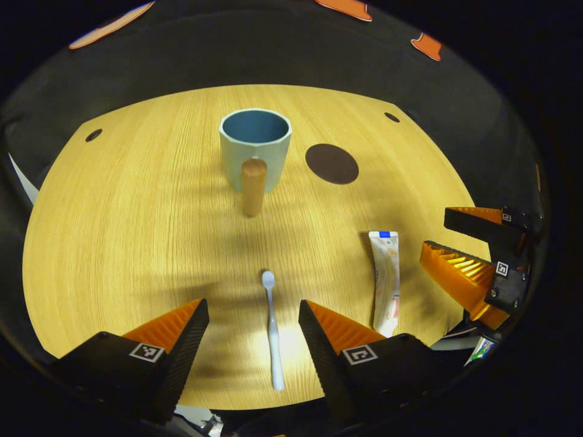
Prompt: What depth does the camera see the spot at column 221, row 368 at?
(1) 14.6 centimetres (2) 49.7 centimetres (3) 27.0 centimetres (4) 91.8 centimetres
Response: (1)

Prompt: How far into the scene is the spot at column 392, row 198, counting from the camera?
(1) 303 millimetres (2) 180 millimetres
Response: (1)

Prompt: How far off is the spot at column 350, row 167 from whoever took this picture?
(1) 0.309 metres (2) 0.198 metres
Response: (1)

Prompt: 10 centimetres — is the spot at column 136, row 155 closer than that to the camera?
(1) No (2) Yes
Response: (1)

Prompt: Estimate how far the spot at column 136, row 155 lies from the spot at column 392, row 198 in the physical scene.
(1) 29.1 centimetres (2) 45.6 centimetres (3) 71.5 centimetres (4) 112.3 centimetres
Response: (2)

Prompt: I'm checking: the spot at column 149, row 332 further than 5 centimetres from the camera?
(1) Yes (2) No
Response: (1)

